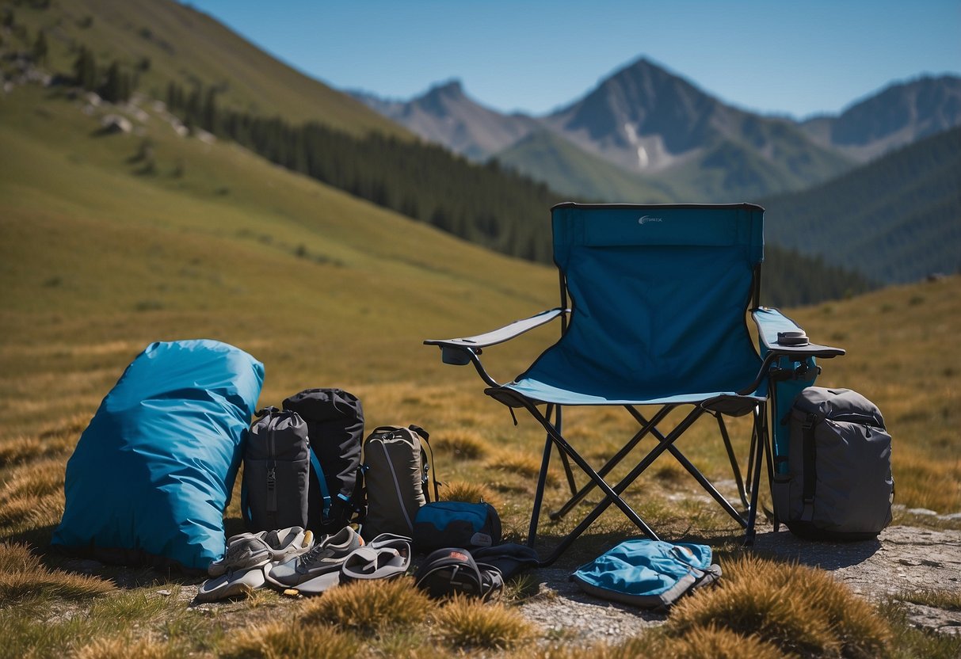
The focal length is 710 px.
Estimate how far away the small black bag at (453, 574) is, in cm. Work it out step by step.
Endpoints: (414, 575), (503, 578)
Actual size: about 36.4 cm
Size in pixels = sqrt((503 - 414)^2 + (578 - 575)^2) = 89 px
Depth = focal length * actual size / size in pixels = 710 * 36.4 / 89 = 290.4 cm
